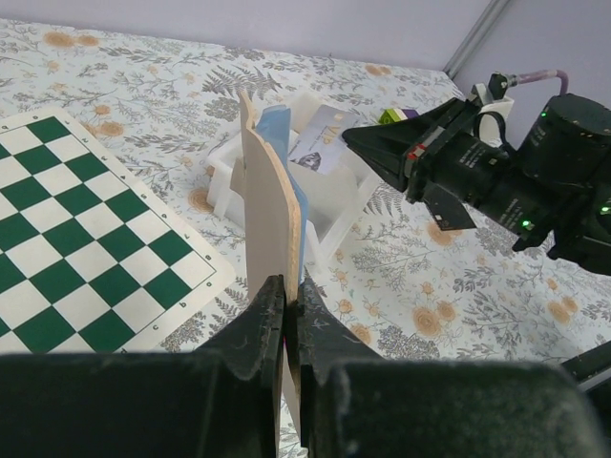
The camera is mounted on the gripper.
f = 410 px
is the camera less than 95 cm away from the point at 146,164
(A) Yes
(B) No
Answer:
A
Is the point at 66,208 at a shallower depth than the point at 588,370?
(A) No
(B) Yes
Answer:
B
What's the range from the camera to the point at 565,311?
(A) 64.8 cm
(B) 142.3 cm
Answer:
A
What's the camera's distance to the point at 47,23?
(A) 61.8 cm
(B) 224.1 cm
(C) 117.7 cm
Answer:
A
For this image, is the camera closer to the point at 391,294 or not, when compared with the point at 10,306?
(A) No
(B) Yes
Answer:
A
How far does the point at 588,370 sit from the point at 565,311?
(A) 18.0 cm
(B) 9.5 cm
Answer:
B
